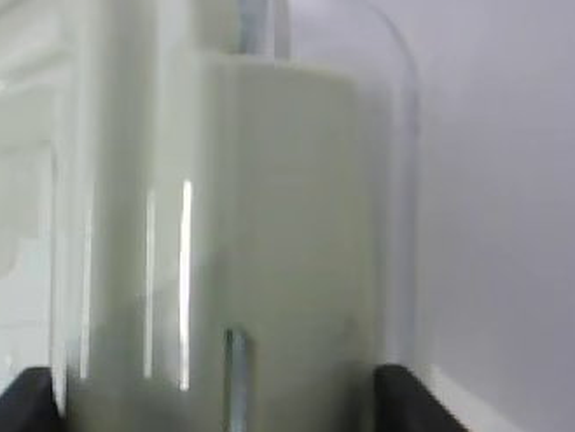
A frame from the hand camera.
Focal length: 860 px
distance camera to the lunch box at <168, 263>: 9.6 cm
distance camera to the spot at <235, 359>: 9.5 cm
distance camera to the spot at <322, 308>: 10.2 cm
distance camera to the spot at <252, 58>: 9.8 cm
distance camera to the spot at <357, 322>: 10.6 cm
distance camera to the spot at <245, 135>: 9.5 cm
